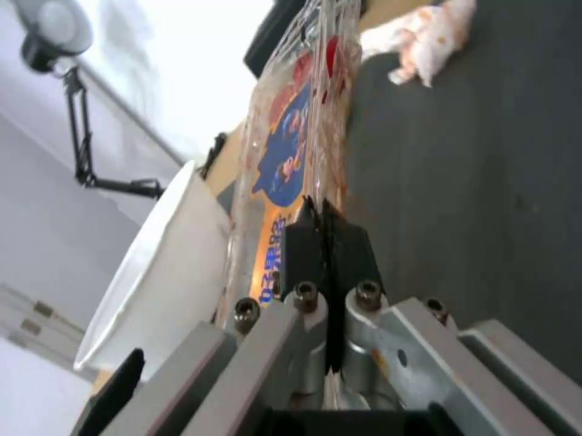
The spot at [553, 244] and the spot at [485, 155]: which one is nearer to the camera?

the spot at [553, 244]

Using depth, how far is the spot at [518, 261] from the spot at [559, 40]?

about 0.105 m

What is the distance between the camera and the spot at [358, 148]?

about 0.260 m

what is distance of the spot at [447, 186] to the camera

about 0.170 m

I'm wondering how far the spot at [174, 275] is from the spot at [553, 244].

about 0.297 m

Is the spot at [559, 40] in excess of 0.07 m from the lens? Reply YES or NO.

YES

